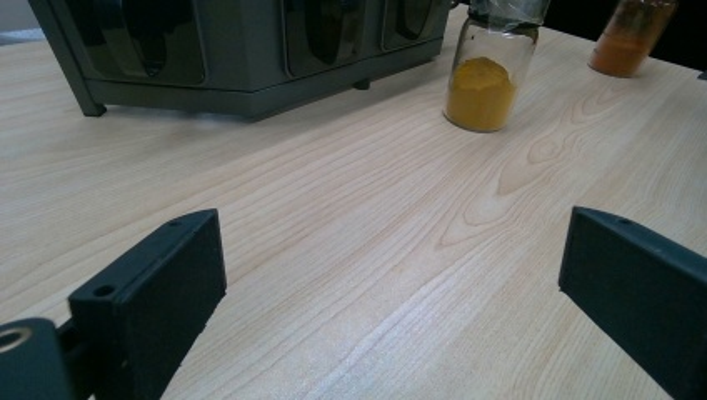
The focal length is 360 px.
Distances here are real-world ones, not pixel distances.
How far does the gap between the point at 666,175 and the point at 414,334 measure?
0.844 ft

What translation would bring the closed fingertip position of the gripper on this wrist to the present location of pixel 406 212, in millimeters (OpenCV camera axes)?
(24, 0, 117)

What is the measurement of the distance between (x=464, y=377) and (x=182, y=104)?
0.915 feet

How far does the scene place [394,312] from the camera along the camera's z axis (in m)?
0.176

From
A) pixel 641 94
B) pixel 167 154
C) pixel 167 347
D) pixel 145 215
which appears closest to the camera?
pixel 167 347

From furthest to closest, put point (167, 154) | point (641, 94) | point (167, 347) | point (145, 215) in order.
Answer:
point (641, 94) > point (167, 154) > point (145, 215) > point (167, 347)

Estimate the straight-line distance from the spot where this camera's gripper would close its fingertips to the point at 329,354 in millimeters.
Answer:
77

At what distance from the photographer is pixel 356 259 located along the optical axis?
200 millimetres

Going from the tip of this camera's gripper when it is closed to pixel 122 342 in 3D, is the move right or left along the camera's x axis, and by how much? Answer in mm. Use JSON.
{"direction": "left", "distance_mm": 46}

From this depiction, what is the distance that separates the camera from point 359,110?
0.330 m

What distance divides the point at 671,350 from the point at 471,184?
0.647 feet

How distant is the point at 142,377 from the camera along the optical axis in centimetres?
6.1

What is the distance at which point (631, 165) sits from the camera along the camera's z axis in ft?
0.946

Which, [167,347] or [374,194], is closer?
[167,347]

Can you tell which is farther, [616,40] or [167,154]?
[616,40]

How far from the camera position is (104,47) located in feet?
0.842

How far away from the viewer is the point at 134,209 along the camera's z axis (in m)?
0.219

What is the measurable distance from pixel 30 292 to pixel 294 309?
0.417 ft

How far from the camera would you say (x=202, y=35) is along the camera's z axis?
0.841 feet

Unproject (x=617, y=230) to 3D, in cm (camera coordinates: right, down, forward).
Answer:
(5.7, 0.6, 7.7)

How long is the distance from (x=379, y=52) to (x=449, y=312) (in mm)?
279

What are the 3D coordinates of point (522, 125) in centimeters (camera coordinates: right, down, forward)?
(15.4, -6.8, 32.8)

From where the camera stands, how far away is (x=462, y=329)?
171 millimetres

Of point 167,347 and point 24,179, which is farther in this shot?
point 24,179

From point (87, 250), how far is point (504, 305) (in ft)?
0.727

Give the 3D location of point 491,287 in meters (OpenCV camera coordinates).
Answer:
(0.073, 0.046, 0.191)

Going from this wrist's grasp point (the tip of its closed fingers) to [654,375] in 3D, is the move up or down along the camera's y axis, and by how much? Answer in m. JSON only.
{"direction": "down", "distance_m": 0.027}
